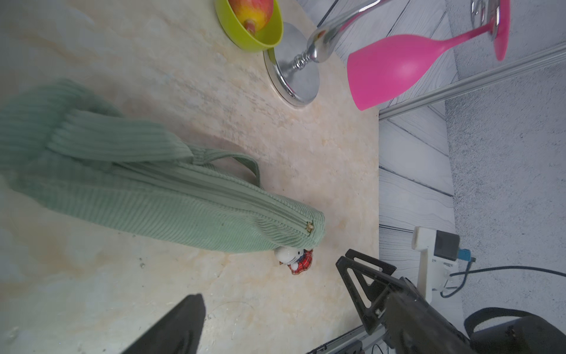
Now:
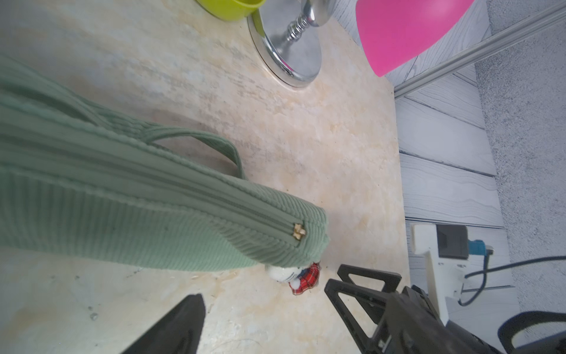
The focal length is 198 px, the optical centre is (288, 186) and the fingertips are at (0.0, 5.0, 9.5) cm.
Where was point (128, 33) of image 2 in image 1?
[177, 59]
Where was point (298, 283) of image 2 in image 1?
[297, 266]
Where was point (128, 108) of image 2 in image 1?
[174, 115]
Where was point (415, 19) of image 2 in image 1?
[390, 75]
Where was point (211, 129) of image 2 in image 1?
[230, 136]
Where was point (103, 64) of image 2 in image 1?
[160, 81]
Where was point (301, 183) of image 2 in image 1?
[294, 185]
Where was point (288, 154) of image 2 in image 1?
[286, 161]
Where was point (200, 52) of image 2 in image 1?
[227, 74]
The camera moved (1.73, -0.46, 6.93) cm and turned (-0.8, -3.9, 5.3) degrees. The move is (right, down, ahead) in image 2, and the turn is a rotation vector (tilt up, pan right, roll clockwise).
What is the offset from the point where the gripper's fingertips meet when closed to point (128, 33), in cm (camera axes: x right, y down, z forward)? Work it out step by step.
In image 1: (177, 59)
Lens distortion: small
Without the rotation = (177, 59) rotated by (0.8, 3.9, -5.3) degrees = (182, 70)
Shift in x = 182 - 128 = 54 px
Pixels from centre = 182 - 288 = -106 px
Depth = (focal length × move right - pixels from centre × move ahead) / shift = (198 × 1.73 - (-106) × 6.93) / 54 = (342.54 - (-734.58)) / 54 = 1077.12 / 54 = 19.9 cm
Right of the camera ≈ -16.2 cm
Down from the camera ≈ -14.4 cm
Offset = (right, down, depth) - fingertips = (-16.2, -14.4, 19.9) - (0.0, 5.0, 9.5) = (-16.2, -19.4, 10.4) cm
Is that point where the fingertips would close? no
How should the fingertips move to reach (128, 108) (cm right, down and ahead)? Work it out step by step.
In image 1: (174, 115)
Lens distortion: small
Without the rotation = (174, 115) rotated by (0.8, 3.9, -5.3) degrees = (185, 124)
Shift in x = 185 - 128 = 57 px
Pixels from centre = 185 - 288 = -103 px
Depth = (focal length × move right - pixels from centre × move ahead) / shift = (198 × 1.73 - (-103) × 6.93) / 57 = (342.54 - (-713.79)) / 57 = 1056.33 / 57 = 18.5 cm
Right of the camera ≈ -15.0 cm
Down from the camera ≈ -6.9 cm
Offset = (right, down, depth) - fingertips = (-15.0, -6.9, 18.5) - (0.0, 5.0, 9.5) = (-15.0, -11.9, 9.0) cm
Is that point where the fingertips would close? no
